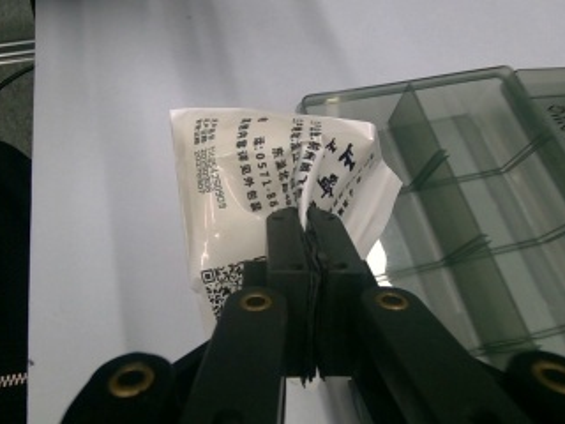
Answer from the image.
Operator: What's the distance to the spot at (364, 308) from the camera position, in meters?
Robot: 0.068 m
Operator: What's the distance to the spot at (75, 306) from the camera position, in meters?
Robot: 0.194 m
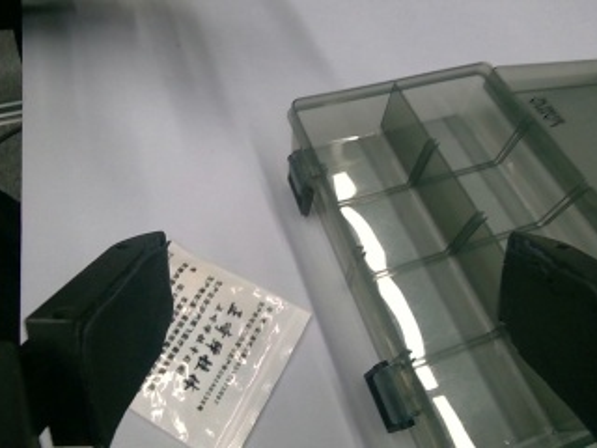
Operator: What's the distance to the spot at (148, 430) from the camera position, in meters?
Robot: 0.178 m
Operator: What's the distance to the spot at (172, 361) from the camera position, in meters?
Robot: 0.191 m
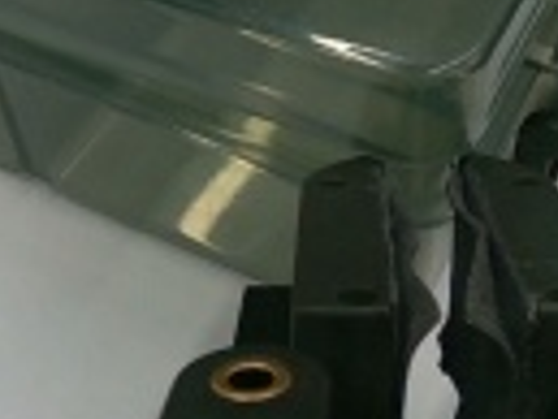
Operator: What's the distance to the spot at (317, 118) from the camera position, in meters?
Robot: 0.097 m
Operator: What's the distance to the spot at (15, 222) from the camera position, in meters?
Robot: 0.148 m
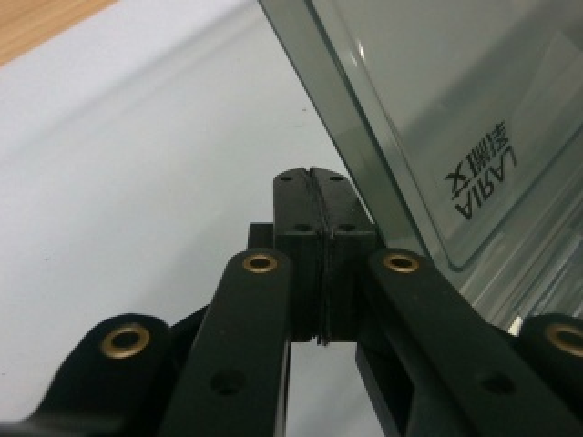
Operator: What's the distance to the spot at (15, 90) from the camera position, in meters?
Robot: 0.161 m
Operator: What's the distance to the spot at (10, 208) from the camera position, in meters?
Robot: 0.140 m
